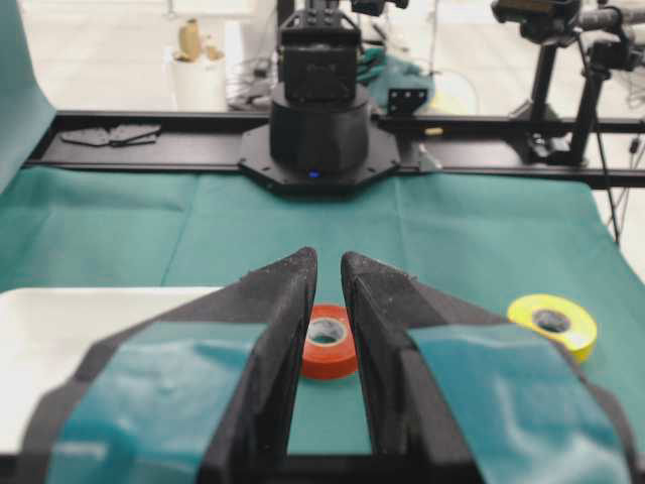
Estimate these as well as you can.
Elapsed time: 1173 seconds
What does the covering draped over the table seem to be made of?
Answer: It seems to be made of fabric.
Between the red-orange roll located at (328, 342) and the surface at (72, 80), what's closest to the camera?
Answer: red-orange roll located at (328, 342)
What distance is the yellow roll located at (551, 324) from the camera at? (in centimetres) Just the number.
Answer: 56
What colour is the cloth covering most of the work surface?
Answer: The cloth is green, with a slight teal tint.
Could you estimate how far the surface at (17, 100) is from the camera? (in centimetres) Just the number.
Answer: 82
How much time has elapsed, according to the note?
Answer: The elapsed time is 1173 seconds.
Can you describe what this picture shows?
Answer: A gripper with two dark fingers, each with a teal patch, reaches over a covered work surface holding rolls of tape and a white panel, with a black robot base and other equipment at the back.
